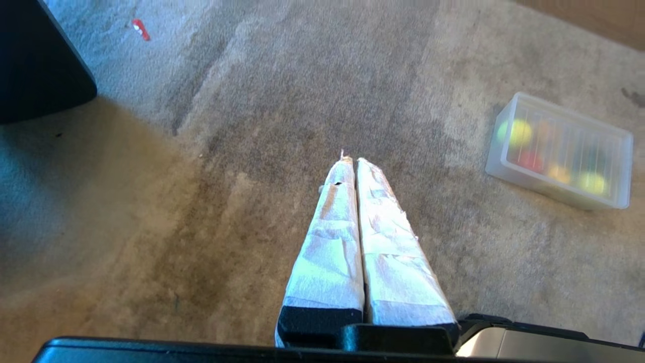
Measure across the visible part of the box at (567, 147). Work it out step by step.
Actual span ≈ 19.7 cm
Edge pixels: (549, 197), (580, 114)
Span in the image = √((580 - 549)² + (197 - 114)²) = 89 px
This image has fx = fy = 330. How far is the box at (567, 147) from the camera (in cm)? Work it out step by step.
Distance = focal length · actual span / span in the image = 330 · 19.7 / 89 = 73.0 cm
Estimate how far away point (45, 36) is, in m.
0.528
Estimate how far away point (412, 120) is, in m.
0.752
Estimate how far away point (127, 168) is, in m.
0.666
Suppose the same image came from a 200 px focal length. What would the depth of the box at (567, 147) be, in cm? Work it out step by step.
Distance = focal length · actual span / span in the image = 200 · 19.7 / 89 = 44.3 cm
